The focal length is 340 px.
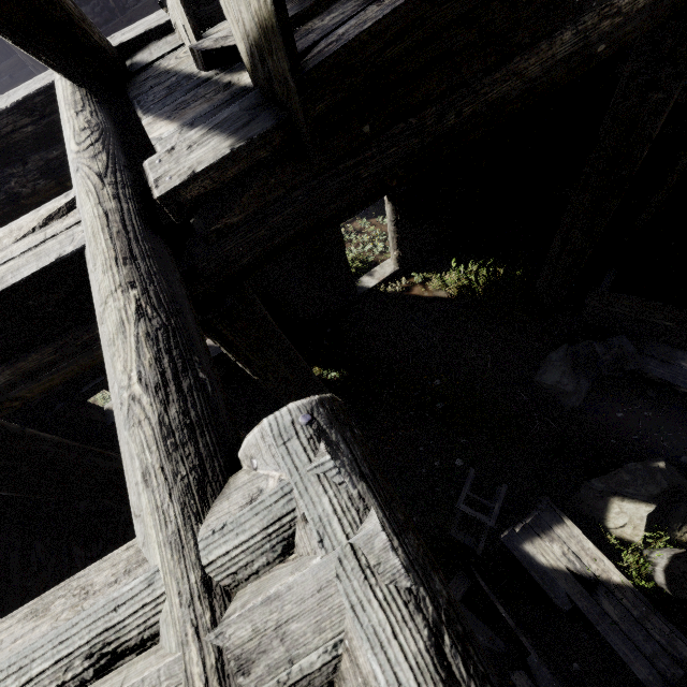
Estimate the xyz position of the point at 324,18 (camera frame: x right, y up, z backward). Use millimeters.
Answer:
(-99, 1704, -1803)

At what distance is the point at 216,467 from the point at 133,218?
1507 mm

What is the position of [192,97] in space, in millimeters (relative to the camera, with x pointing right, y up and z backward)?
(-1088, 1778, -2479)

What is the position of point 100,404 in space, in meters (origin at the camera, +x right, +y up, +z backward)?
(-6.41, -1.60, -9.05)

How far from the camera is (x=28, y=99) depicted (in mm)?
3053

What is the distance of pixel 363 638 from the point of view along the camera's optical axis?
30.7 inches

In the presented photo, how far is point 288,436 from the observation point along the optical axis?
1047 mm

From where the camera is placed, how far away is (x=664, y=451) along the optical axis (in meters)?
5.41

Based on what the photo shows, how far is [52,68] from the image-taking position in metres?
2.32

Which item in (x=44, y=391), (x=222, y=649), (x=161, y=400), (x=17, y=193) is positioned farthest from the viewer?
(x=17, y=193)

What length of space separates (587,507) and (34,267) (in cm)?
690

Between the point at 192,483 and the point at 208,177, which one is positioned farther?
the point at 208,177

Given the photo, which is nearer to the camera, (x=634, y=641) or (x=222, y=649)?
(x=222, y=649)

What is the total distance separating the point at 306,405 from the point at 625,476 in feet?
19.3

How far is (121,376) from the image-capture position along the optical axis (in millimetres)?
1313

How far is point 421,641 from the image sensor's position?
0.76 meters

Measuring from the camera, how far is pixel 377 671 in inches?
29.4

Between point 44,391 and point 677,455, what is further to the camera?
point 677,455

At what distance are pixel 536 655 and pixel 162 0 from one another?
8.23 m

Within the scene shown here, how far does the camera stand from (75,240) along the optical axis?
1847mm

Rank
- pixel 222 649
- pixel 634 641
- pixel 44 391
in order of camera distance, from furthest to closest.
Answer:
pixel 634 641
pixel 44 391
pixel 222 649

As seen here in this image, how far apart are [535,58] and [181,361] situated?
2857 millimetres

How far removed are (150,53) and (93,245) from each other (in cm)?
246
